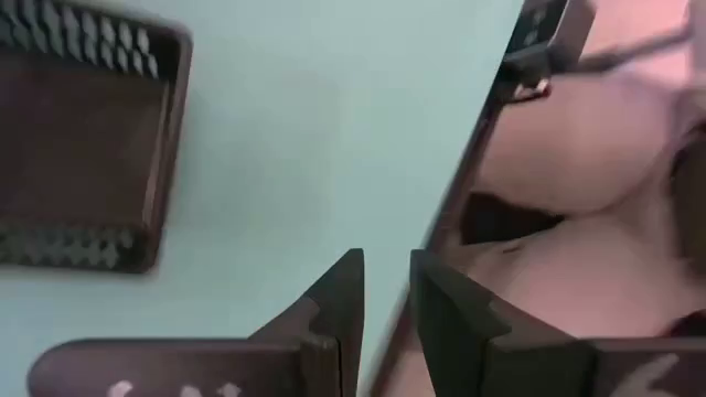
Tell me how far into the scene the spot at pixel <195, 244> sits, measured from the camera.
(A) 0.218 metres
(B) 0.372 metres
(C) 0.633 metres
A
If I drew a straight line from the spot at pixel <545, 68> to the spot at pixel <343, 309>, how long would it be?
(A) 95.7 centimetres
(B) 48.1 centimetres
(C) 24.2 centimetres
C
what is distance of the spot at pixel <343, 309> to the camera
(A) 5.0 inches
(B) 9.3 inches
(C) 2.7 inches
C
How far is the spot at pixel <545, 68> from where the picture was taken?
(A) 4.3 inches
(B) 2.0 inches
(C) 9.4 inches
C
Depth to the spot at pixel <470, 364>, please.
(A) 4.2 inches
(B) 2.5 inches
B
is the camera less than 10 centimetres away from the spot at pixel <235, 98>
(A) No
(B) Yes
A
